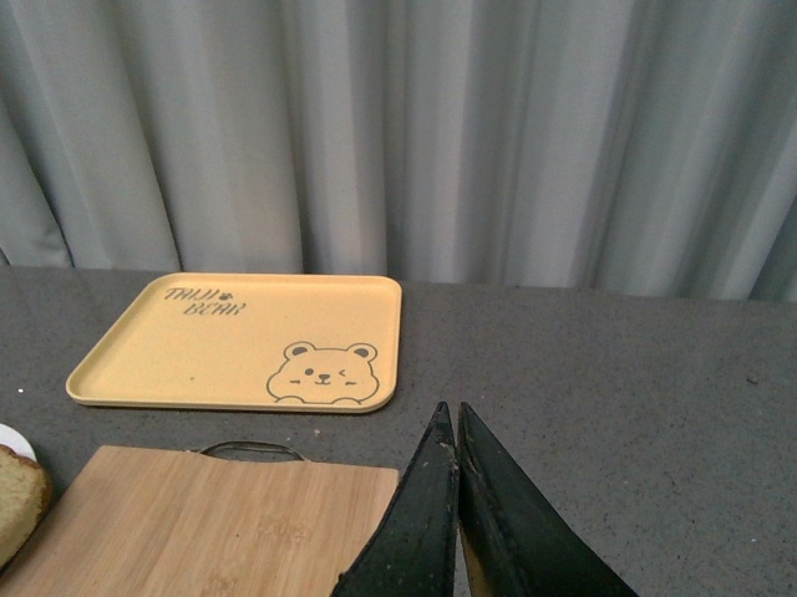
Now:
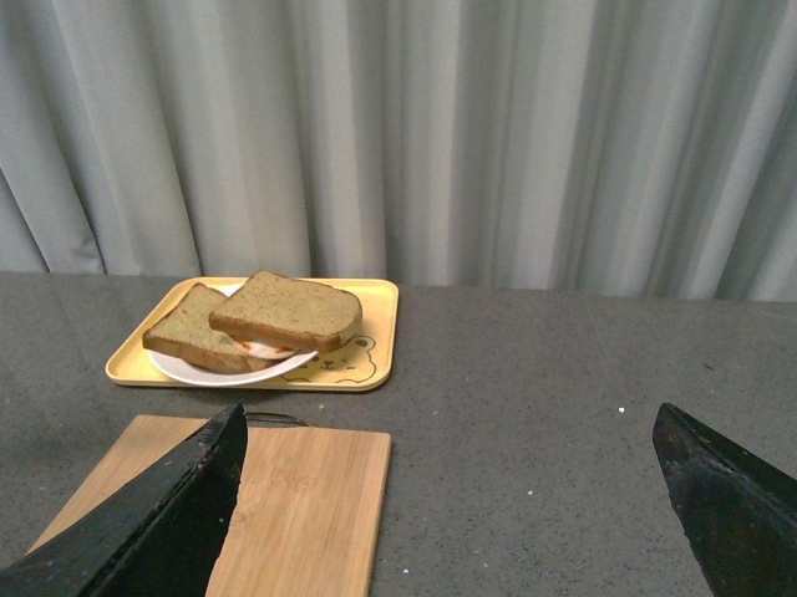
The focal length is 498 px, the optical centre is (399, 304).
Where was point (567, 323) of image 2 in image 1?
[590, 329]
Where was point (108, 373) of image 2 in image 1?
[69, 391]
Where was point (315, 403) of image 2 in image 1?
[310, 427]
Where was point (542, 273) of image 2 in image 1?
[559, 270]
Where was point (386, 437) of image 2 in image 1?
[394, 474]
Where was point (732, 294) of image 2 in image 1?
[767, 293]
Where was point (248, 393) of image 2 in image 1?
[232, 415]
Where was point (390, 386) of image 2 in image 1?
[395, 405]
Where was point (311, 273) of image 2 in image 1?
[303, 266]
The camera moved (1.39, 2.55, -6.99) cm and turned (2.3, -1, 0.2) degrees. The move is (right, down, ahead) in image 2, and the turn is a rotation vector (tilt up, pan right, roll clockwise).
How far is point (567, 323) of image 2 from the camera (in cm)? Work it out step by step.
In image 1: (590, 329)
Lens distortion: small
Without the rotation = (590, 329) rotated by (-2.3, 1, -0.2) degrees = (601, 349)
Disparity in x = 601 - 567 = 34 px
Pixels from centre = 601 - 399 = 202 px
Depth = (focal length * move right - pixels from centre * move ahead) / disparity = (498 * 1.39 - 202 * (-6.99)) / 34 = (692.22 - (-1411.98)) / 34 = 2104.2 / 34 = 61.9 cm
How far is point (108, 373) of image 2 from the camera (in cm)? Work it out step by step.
In image 1: (69, 391)
Lens distortion: small
Without the rotation = (69, 391) rotated by (-2.3, 1, -0.2) degrees = (79, 412)
Disparity in y = 412 - 373 = 39 px
Pixels from centre = 412 - 304 = 108 px
Depth = (focal length * move down - pixels from centre * move ahead) / disparity = (498 * 2.55 - 108 * (-6.99)) / 39 = (1269.9 - (-754.92)) / 39 = 2024.82 / 39 = 51.9 cm
